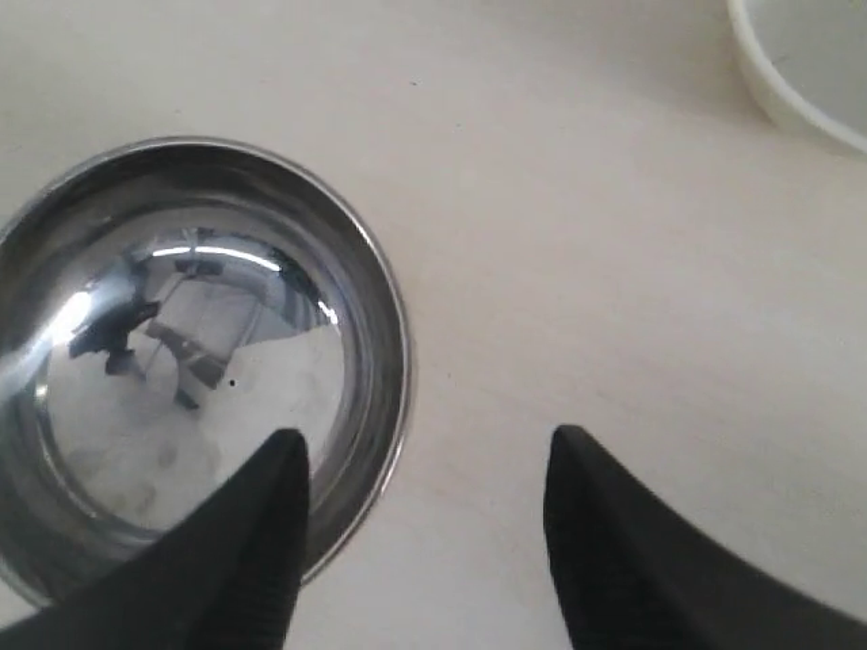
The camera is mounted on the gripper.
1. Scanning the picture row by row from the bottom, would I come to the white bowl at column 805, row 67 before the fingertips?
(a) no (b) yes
(a) no
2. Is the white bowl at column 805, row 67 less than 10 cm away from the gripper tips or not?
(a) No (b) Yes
(a) No
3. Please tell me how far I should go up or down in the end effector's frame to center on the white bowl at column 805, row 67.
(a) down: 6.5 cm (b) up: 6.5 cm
(b) up: 6.5 cm
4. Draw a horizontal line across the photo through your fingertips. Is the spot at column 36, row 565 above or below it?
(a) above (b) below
(b) below
